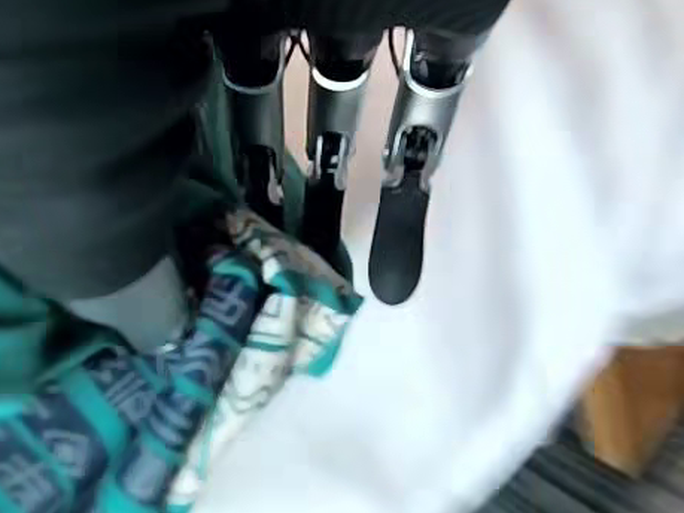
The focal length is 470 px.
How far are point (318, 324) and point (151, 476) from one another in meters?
0.046

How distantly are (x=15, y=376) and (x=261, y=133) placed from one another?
0.268ft

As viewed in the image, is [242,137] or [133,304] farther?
[242,137]

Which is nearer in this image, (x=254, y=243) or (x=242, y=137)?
(x=254, y=243)

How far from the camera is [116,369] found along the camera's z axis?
84 mm

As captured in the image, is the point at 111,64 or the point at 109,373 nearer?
the point at 111,64

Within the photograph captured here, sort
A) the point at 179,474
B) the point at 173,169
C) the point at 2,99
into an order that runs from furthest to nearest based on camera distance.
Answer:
the point at 179,474 → the point at 173,169 → the point at 2,99

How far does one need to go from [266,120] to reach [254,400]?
73 millimetres

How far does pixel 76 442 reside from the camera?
0.259 ft

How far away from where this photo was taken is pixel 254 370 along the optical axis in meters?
0.095

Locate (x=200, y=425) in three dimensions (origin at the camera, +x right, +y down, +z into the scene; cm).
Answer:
(-2.7, 3.3, 8.9)

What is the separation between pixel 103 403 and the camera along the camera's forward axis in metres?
0.081

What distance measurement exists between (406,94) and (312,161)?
0.035 meters

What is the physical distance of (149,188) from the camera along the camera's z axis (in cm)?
6.2

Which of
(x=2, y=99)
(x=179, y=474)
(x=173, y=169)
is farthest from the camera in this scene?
(x=179, y=474)

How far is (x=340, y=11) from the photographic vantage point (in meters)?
0.066

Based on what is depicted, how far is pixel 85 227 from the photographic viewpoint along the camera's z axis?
0.200 ft

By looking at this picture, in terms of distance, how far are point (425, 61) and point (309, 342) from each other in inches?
2.67

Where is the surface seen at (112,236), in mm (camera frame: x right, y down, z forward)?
(-33, -3, 65)

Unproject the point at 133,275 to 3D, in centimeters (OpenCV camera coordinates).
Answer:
(-3.4, 0.3, 7.3)

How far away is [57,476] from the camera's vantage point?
77 mm

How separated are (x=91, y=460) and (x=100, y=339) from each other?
21 millimetres

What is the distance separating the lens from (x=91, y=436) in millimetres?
79
